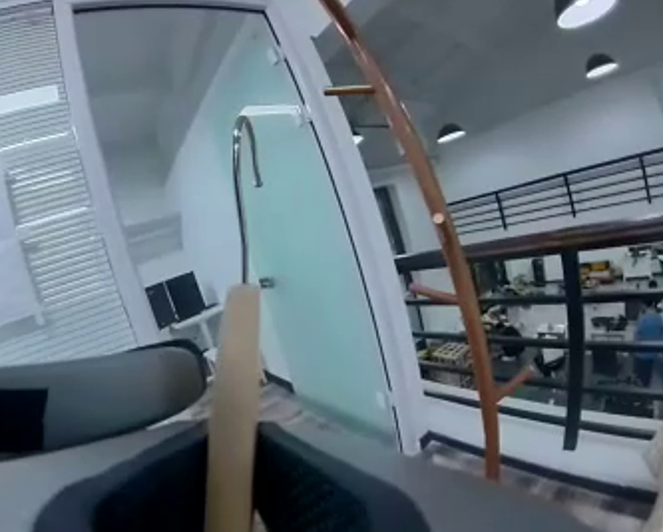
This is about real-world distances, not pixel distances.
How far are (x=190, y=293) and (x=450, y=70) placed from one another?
610.2 cm

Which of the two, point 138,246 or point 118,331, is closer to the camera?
point 118,331

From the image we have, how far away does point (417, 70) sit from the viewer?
16.505ft

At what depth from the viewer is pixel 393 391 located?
146.1 centimetres

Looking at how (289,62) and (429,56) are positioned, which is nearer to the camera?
(289,62)

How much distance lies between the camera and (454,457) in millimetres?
1448

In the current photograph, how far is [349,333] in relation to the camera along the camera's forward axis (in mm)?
1587

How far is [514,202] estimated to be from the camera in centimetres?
641.0

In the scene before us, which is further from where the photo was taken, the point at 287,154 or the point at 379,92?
the point at 287,154

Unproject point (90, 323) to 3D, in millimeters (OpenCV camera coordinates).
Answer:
(-691, 173, 681)

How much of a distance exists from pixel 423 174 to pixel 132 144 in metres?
4.258

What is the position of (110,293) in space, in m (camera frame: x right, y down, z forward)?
(-0.649, 0.083, 0.731)

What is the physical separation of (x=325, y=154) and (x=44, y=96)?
1.129 meters

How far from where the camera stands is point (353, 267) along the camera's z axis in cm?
142.7

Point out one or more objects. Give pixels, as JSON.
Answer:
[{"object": "hanger", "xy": [227, 503]}, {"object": "metal hook", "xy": [241, 204]}]

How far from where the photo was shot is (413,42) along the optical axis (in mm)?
4118

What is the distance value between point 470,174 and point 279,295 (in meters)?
6.349

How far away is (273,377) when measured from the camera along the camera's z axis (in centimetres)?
276.8
